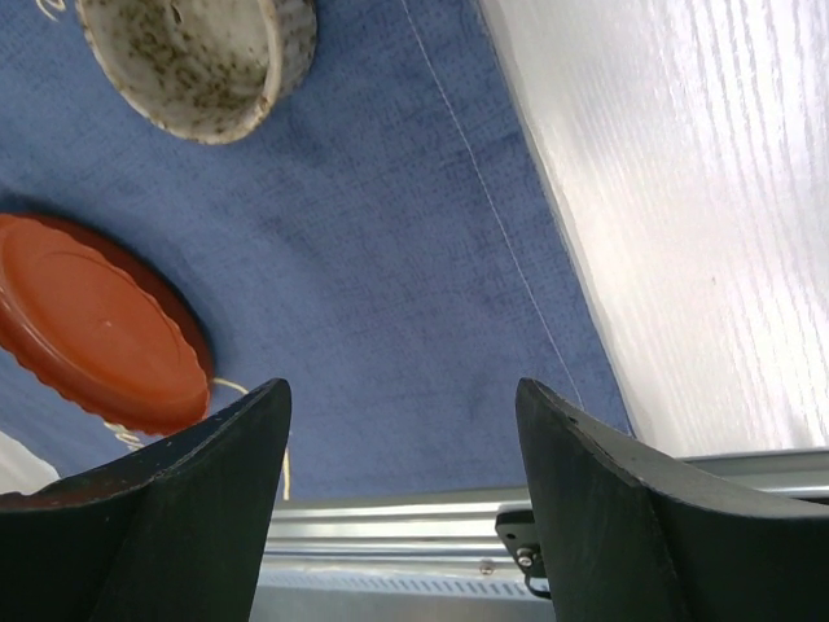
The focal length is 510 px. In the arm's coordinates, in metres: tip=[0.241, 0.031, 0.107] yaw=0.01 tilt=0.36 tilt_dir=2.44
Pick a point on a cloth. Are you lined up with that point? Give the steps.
Cloth: pixel (367, 253)
Spot straight below the gripper: (463, 241)
Gap right in the image ≈ -0.045 m
Gap up in the image ≈ -0.014 m
Image right, in the arm's axes = (cos(yaw), sin(yaw)) = (cos(0.01), sin(0.01)) = (1.000, 0.010)
Image up, in the arm's axes = (-sin(yaw), cos(yaw)) = (-0.010, 1.000)
Move = gap right × image right + gap up × image up = -0.045 × (1.000, 0.010) + (-0.014) × (-0.010, 1.000) = (-0.045, -0.014) m
New position = tip + move = (0.241, 0.031) + (-0.045, -0.014) = (0.196, 0.017) m
Distance to move = √((-0.045)² + (-0.014)²) = 0.047 m
Lined up (within 0.02 m)? 0.047 ≥ 0.02, so no
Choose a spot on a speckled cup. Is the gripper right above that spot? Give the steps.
Speckled cup: pixel (202, 68)
Spot straight below the gripper: (463, 241)
Gap right in the image ≈ -0.109 m
Gap up in the image ≈ 0.064 m
Image right, in the arm's axes = (cos(yaw), sin(yaw)) = (cos(0.01), sin(0.01)) = (1.000, 0.010)
Image up, in the arm's axes = (-sin(yaw), cos(yaw)) = (-0.010, 1.000)
Move = gap right × image right + gap up × image up = -0.109 × (1.000, 0.010) + 0.064 × (-0.010, 1.000) = (-0.110, 0.063) m
New position = tip + move = (0.241, 0.031) + (-0.110, 0.063) = (0.131, 0.094) m
Distance to move = √((-0.110)² + 0.063²) = 0.127 m
Lined up (within 0.02 m)? 0.127 ≥ 0.02, so no
